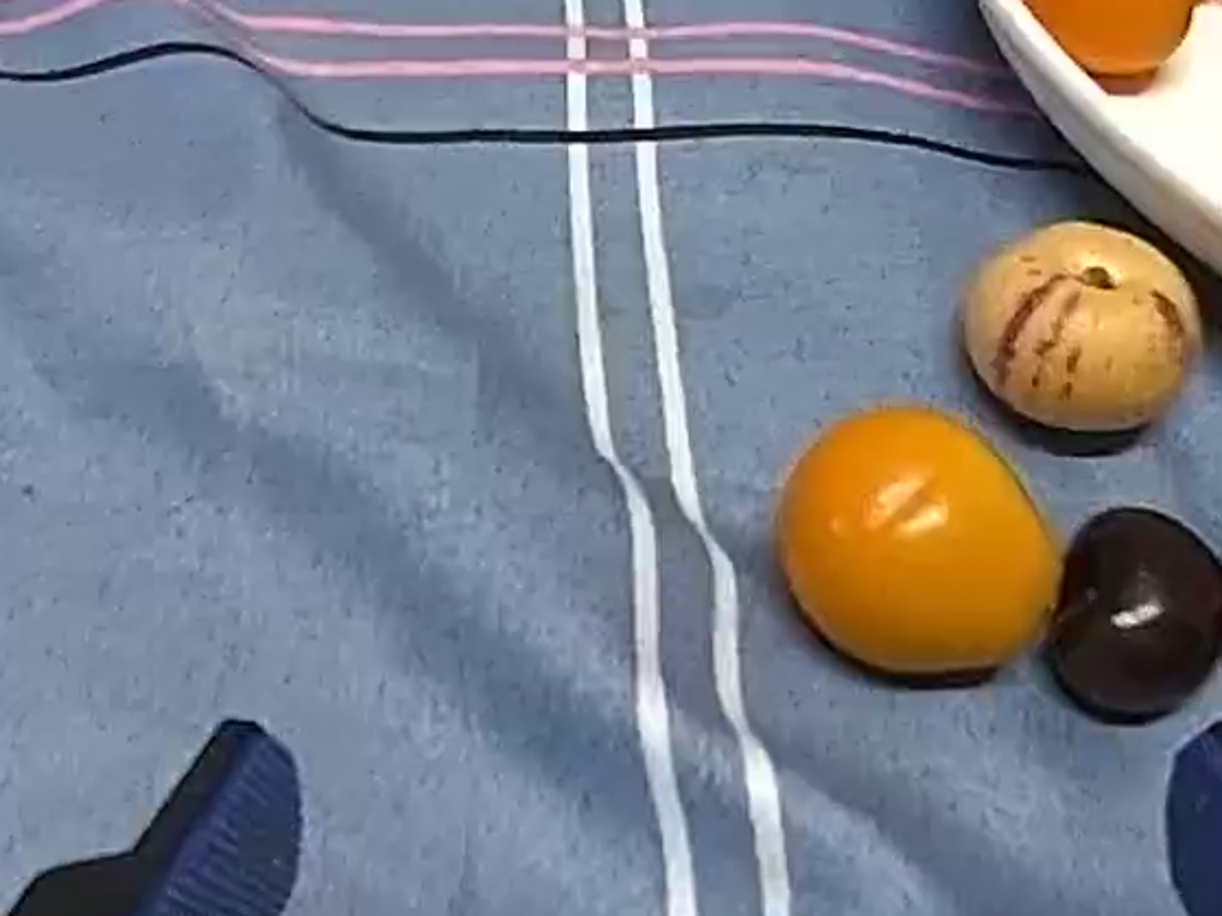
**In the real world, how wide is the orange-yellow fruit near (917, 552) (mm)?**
roughly 36 mm

